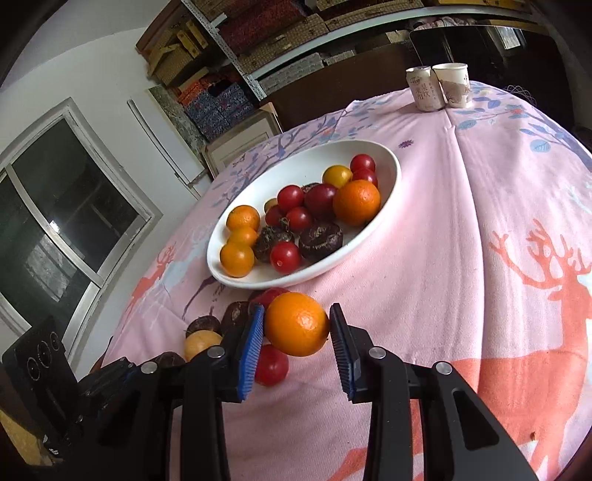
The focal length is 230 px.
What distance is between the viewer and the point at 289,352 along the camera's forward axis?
12.1 centimetres

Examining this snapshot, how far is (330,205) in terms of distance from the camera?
219 millimetres

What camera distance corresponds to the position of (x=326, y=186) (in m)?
0.222

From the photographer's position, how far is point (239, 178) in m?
0.565

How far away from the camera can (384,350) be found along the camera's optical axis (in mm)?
79

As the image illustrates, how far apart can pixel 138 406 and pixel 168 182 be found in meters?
1.597

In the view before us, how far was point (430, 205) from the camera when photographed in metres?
0.189

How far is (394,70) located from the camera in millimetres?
773

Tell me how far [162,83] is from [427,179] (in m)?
1.907

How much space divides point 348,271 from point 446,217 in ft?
0.338

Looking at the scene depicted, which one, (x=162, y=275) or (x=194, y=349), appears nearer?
(x=194, y=349)

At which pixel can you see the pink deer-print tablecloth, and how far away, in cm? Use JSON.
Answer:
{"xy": [481, 259], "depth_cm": 12.8}

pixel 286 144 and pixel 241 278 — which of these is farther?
pixel 286 144

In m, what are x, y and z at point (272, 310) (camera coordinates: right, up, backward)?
(-0.015, -0.033, -0.127)

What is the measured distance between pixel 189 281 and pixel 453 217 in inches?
14.30

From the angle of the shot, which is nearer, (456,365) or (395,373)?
(395,373)

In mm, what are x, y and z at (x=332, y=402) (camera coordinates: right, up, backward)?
(22, -96, -123)

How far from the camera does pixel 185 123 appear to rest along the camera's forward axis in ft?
4.488
